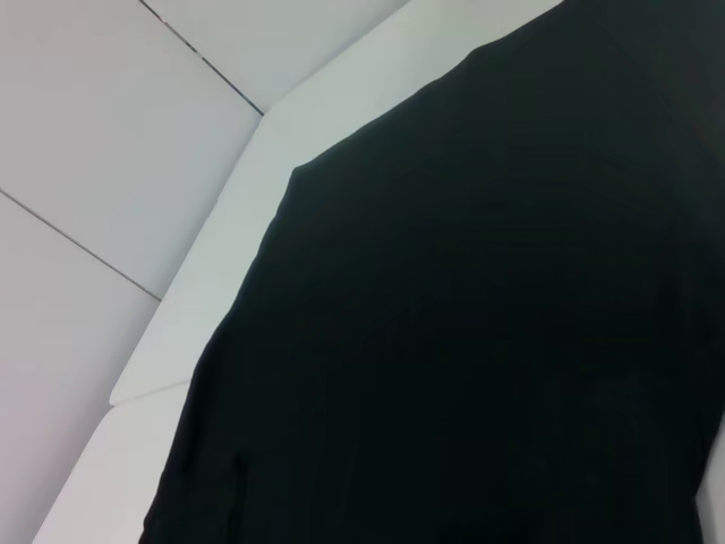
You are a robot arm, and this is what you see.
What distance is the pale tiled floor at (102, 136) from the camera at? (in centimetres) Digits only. 96.2
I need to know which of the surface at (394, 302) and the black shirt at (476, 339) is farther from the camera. surface at (394, 302)
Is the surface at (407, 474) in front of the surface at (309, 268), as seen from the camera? yes
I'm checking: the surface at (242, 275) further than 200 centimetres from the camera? no
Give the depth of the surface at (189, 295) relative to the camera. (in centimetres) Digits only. 87.9
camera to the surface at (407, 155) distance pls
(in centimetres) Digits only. 65.2
